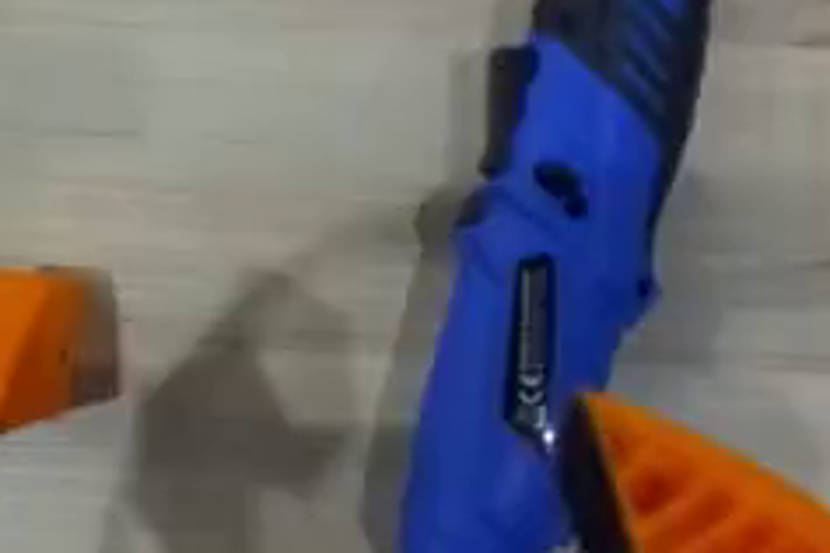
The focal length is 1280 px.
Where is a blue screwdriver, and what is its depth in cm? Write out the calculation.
Position in the image: (593, 89)
Edge pixels: (456, 253), (652, 295)
Span in the image = sqrt((652 - 456)^2 + (295 - 253)^2) = 200 px
Physical span ≈ 5.2 cm
Depth = focal length * physical span / span in the image = 1280 * 5.2 / 200 = 33.3 cm
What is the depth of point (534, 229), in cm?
32.8
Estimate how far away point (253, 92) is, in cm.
37.2
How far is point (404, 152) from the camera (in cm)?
36.9
